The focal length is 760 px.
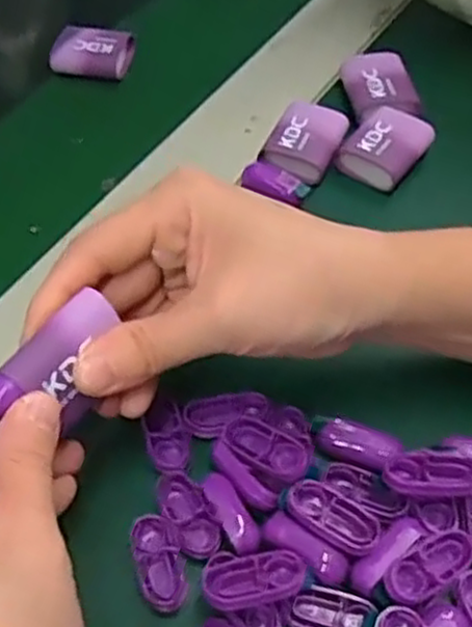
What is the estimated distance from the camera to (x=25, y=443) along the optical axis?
22.2 cm

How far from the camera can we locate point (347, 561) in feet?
0.859

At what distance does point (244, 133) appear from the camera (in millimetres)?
412

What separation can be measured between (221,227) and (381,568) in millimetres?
129

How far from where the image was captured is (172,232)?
0.837 ft

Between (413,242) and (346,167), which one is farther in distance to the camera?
(346,167)

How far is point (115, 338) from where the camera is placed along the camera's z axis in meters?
0.245

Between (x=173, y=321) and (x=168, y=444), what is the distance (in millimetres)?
66

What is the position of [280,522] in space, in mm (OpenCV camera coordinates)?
(16, 75, 270)

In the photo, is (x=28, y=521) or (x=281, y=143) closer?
(x=28, y=521)

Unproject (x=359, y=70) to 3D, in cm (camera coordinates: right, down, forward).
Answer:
(6.6, -13.1, 41.9)

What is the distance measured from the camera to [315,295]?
0.816ft

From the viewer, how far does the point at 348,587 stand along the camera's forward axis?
0.854ft

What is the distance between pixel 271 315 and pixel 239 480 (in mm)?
73

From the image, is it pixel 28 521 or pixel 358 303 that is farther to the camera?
pixel 358 303

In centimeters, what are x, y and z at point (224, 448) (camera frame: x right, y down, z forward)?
(-0.5, 5.2, 28.7)

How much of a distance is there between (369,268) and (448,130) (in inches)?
8.52

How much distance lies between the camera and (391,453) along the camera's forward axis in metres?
0.290

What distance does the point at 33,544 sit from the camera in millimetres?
201

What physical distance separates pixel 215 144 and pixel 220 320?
0.596ft

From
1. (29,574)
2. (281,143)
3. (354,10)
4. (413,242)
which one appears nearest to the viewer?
(29,574)

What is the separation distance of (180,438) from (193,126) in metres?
0.179

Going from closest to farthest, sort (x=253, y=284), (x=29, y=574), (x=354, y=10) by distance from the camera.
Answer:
1. (x=29, y=574)
2. (x=253, y=284)
3. (x=354, y=10)
